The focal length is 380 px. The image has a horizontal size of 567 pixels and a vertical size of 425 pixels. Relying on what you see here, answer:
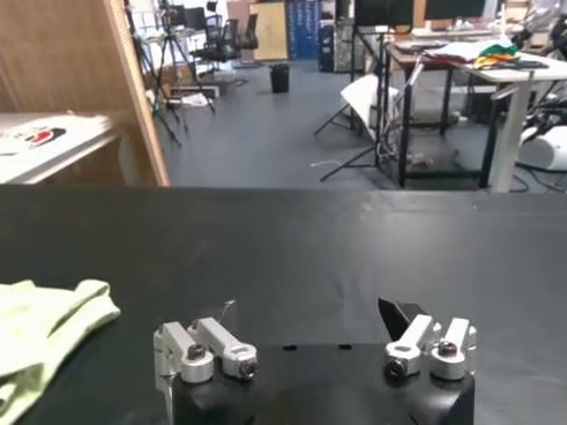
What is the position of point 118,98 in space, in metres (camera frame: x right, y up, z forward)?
(-0.632, 0.435, 1.465)

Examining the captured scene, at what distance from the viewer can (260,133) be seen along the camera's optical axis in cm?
363.1

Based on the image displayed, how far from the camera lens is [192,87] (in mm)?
5472

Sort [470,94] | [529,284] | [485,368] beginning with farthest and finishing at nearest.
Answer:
1. [470,94]
2. [529,284]
3. [485,368]

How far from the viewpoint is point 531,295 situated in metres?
0.378

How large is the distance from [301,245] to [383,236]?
108 mm

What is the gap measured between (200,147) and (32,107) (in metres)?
1.967

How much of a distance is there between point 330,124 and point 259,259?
3380 mm

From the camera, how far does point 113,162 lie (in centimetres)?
130.3

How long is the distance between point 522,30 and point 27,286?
309.0 centimetres

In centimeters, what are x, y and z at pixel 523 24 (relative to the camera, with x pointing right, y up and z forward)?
(162.6, 126.9, 253.3)

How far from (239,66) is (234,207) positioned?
6994 mm

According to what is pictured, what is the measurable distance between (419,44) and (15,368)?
8.600 ft

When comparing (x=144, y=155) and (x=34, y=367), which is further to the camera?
(x=144, y=155)

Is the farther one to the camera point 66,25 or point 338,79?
point 338,79

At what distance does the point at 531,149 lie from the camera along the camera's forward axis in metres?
2.395

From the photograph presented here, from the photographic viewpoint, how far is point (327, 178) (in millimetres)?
2561

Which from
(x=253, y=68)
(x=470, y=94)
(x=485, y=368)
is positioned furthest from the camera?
(x=253, y=68)

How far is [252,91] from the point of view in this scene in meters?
5.293

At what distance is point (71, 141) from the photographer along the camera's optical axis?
1025mm

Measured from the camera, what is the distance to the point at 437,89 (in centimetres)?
374.5

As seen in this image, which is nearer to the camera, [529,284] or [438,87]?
[529,284]

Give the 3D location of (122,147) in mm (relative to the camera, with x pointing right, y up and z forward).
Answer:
(-538, 219, 1284)
